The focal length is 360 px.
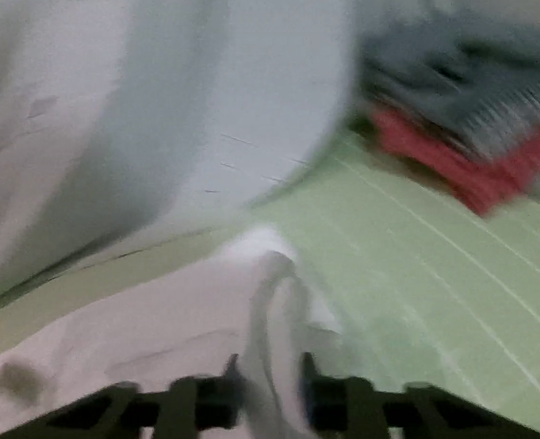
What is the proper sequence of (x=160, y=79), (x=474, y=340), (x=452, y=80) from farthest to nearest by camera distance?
(x=160, y=79) > (x=452, y=80) > (x=474, y=340)

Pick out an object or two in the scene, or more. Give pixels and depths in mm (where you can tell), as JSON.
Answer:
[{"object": "bare mat", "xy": [458, 306], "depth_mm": 229}, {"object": "white garment", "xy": [276, 325]}]

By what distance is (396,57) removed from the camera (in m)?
0.36

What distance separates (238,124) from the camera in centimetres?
45.3

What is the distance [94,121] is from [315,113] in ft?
0.95

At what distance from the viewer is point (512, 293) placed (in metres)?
0.22

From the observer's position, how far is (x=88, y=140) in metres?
0.43

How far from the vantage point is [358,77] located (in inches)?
17.77

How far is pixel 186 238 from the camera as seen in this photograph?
17.45 inches

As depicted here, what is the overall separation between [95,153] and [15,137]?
0.452ft

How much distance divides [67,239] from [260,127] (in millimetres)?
345

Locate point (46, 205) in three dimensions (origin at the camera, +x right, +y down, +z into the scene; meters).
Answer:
(-0.339, -0.033, 0.467)

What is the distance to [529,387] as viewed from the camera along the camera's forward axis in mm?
158

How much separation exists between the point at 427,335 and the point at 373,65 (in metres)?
0.33

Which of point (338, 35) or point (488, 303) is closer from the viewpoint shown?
point (488, 303)

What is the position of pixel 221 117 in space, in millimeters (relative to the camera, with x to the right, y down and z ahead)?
(-62, -134, 446)

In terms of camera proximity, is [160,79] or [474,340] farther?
[160,79]

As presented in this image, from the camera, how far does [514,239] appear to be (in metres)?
0.26
